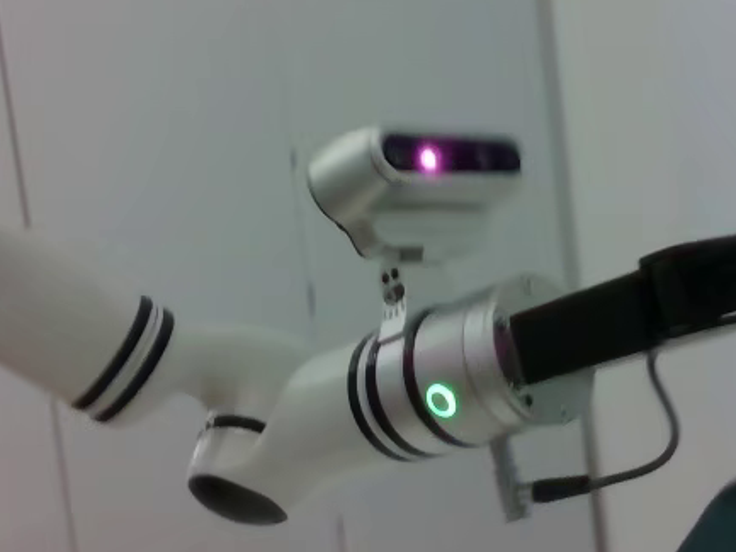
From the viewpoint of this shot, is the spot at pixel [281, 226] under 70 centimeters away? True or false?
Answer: False.
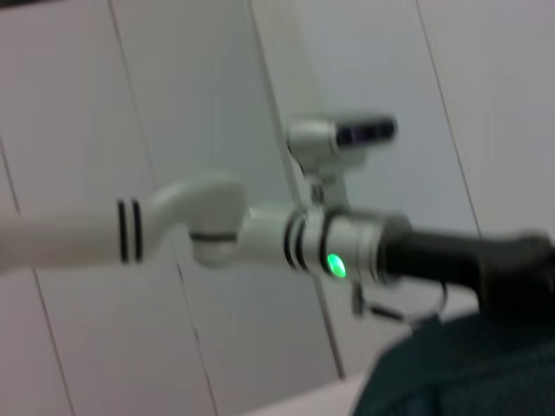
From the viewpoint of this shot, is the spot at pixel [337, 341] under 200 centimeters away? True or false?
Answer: True.
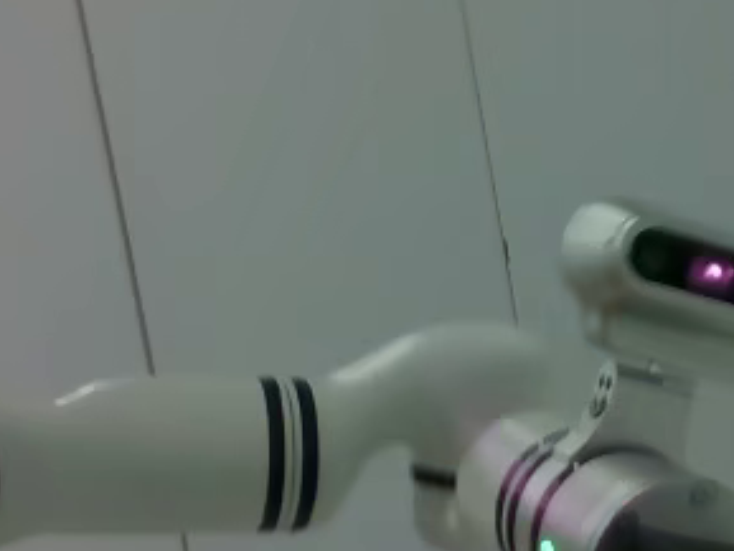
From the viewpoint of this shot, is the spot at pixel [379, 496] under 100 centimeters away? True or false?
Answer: False.
